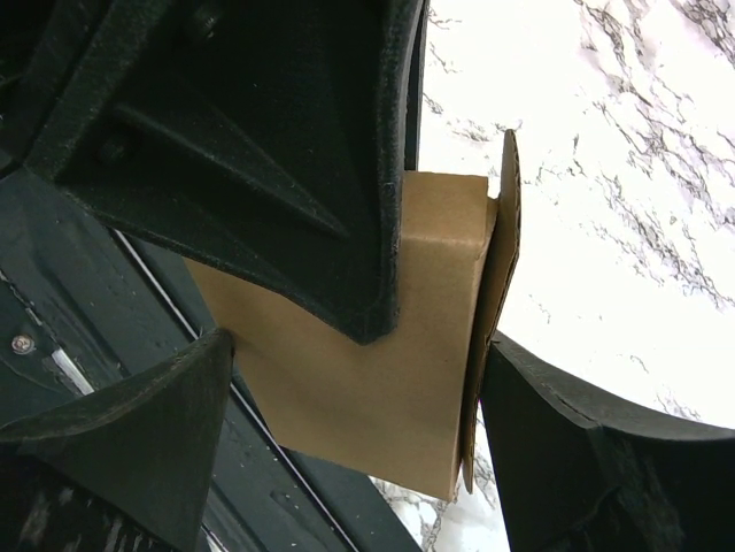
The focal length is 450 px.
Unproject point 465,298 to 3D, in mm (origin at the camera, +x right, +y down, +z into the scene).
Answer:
(23, 5, 108)

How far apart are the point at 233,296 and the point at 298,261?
0.118 ft

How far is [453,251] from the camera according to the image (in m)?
0.100

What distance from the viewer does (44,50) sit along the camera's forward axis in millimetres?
59

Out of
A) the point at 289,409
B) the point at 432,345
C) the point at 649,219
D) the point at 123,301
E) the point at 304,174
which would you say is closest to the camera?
the point at 304,174

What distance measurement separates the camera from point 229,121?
0.078 m

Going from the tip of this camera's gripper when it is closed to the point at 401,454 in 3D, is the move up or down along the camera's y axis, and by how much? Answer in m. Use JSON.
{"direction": "down", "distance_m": 0.046}

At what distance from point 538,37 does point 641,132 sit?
9.8 centimetres

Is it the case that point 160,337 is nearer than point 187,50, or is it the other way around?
point 187,50

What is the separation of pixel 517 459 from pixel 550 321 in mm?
218

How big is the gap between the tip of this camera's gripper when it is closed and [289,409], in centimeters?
3.9

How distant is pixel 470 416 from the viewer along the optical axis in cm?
14.7

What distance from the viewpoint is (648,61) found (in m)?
0.309

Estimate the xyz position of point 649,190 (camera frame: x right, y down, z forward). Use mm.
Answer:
(195, -61, 312)

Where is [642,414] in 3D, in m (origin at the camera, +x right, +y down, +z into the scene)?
(0.047, 0.023, 0.077)

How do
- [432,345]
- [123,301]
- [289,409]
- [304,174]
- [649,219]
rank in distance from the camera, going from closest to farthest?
1. [304,174]
2. [432,345]
3. [289,409]
4. [123,301]
5. [649,219]

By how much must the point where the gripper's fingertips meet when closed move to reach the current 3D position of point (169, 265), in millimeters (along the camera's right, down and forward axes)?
(-117, -28, 126)

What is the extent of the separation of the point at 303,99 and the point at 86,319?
254 mm

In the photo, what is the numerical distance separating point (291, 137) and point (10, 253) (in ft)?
0.866

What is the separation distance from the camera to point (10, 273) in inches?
10.14

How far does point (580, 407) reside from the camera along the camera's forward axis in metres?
0.080

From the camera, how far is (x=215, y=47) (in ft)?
0.230

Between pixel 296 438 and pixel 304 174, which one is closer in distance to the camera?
pixel 304 174

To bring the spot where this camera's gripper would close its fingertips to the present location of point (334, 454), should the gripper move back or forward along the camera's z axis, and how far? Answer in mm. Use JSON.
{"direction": "forward", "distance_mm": 30}

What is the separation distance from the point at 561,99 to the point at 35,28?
1.003 ft

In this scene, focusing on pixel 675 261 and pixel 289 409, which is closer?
pixel 289 409

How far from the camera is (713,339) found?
1.055 ft
